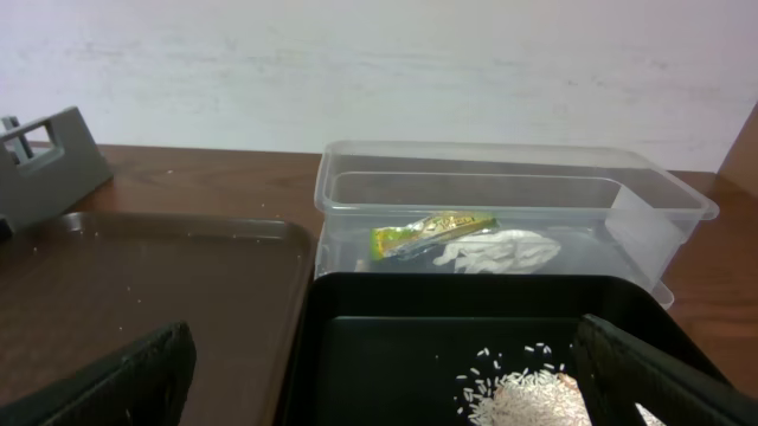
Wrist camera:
[request] How far ahead of the fingertips, in the direction they point, is the black tray seen at x=396, y=331 (millimeters)? Number only.
[reply] 170
[request] tcp to the yellow-green snack wrapper along the approach axis, how far
Answer in millimeters. Number only.
[reply] 256
[request] Straight-line distance, gripper fingertips to the brown tray seen at x=109, y=273 (millimeters)? Number only.
[reply] 357
[request] Is the black tray seen at x=396, y=331 on the left or right of the gripper as seen in the photo?
[reply] right
